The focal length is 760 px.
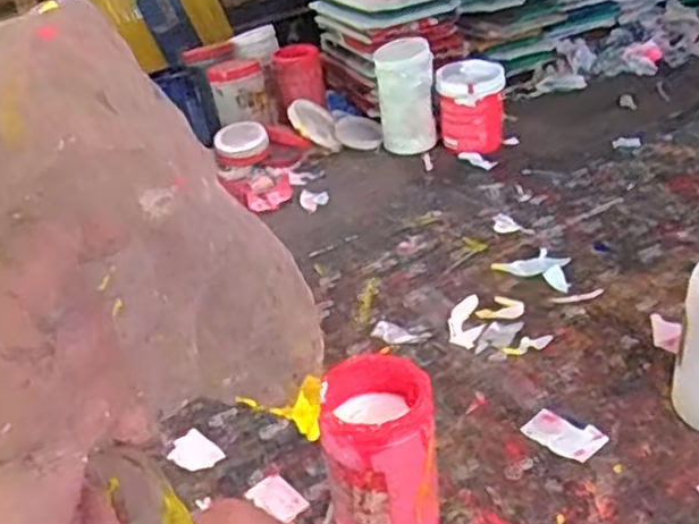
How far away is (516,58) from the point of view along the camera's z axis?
1.488m

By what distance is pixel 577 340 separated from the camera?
0.879m

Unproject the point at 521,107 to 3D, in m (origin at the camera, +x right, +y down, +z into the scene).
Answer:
(0.323, -0.291, 1.434)

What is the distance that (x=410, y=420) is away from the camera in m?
0.591

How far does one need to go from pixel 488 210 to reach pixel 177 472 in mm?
601

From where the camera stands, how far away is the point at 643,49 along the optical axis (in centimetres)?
150.4

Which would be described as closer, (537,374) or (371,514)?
(371,514)

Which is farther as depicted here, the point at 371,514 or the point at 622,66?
the point at 622,66

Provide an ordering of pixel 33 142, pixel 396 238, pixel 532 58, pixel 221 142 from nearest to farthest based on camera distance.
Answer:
1. pixel 33 142
2. pixel 396 238
3. pixel 221 142
4. pixel 532 58

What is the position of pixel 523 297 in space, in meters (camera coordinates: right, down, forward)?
(0.216, 0.044, 0.945)

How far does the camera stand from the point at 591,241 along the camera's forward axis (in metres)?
1.047

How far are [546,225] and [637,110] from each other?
0.419 m

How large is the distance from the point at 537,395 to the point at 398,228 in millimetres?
389

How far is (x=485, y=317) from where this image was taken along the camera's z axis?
92.7 centimetres

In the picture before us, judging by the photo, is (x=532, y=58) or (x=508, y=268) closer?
(x=508, y=268)

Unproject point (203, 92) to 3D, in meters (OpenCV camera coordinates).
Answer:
(-0.266, -0.309, 1.395)

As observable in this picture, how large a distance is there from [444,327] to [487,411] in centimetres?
14.3

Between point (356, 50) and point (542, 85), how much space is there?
0.372 m

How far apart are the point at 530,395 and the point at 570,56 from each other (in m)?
0.903

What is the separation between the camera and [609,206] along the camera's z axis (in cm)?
111.5

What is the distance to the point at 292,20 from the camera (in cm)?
198.9

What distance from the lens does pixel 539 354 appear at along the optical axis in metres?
0.867

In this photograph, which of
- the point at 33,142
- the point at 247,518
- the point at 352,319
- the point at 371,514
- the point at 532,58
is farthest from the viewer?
the point at 532,58
